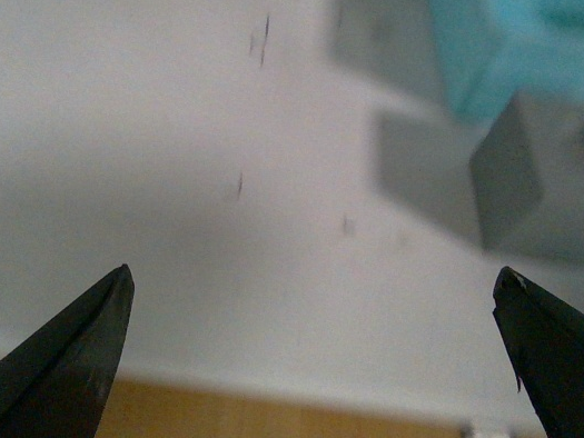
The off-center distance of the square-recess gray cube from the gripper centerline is 16 centimetres to the right.
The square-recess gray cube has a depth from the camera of 27 centimetres.
